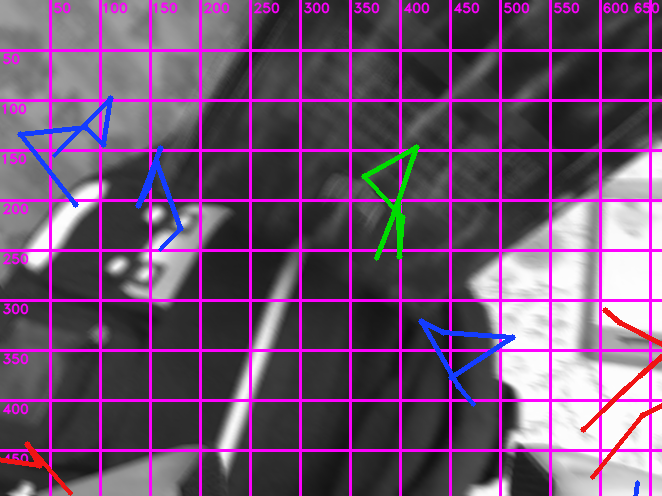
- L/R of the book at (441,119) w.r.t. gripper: right
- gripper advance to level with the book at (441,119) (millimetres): 129
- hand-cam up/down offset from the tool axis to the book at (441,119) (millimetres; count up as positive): 46
